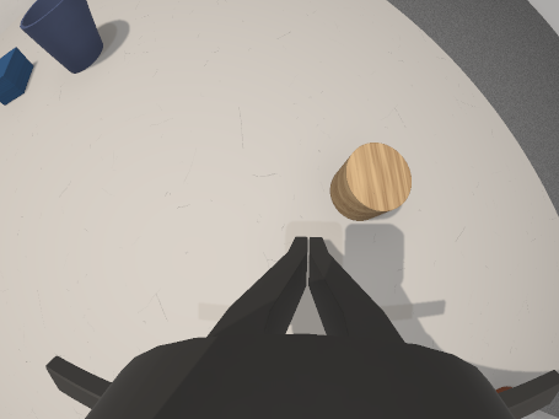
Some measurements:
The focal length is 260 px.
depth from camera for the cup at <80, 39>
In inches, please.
About 6.2 in from the camera.
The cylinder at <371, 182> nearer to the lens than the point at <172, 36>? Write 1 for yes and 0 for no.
1
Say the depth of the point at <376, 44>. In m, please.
About 0.207 m.
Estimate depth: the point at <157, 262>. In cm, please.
Its depth is about 16.4 cm.
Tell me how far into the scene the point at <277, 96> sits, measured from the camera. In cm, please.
Its depth is about 19.0 cm.
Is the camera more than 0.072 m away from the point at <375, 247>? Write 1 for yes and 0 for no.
1
